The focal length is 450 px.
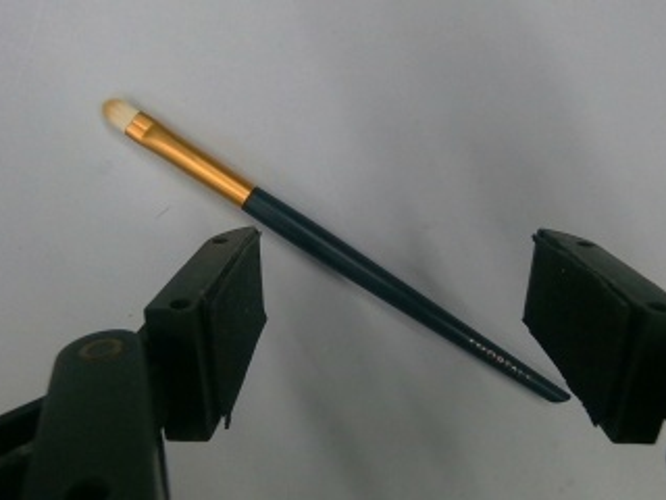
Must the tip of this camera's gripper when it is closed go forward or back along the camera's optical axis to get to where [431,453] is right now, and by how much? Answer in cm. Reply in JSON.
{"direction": "forward", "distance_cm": 2.1}

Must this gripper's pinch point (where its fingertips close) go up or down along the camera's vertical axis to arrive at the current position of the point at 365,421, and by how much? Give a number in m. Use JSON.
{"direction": "down", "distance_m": 0.043}

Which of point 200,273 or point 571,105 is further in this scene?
point 571,105

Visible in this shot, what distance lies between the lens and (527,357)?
13.2 centimetres

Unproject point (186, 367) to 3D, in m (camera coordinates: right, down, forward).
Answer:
(-0.022, 0.018, 0.071)

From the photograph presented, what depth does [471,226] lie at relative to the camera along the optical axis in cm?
12.8

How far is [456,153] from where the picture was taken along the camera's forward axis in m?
0.127

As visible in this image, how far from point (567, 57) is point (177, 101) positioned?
0.360ft

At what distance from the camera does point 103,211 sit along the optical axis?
0.122m

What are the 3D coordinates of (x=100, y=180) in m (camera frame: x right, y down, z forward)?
(-0.061, -0.018, 0.122)

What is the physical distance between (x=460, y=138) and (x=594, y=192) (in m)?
0.044

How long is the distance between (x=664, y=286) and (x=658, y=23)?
7.9 cm

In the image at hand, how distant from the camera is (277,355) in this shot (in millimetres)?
128

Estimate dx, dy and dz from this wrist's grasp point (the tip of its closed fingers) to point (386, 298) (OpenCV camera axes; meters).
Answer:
(-0.001, 0.007, 0.014)

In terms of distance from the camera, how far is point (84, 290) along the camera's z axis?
0.406ft

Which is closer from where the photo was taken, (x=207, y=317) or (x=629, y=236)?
(x=207, y=317)

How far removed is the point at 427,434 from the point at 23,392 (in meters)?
0.112

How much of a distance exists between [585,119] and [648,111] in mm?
20

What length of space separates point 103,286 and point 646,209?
0.518ft

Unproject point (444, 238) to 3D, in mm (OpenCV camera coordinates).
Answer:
(32, -3, 128)

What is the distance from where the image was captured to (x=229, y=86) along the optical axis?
12.2cm

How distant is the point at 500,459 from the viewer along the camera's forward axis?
0.439 feet

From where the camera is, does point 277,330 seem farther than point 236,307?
Yes

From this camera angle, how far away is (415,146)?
12.6cm

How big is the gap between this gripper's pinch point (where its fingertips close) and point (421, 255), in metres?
0.020
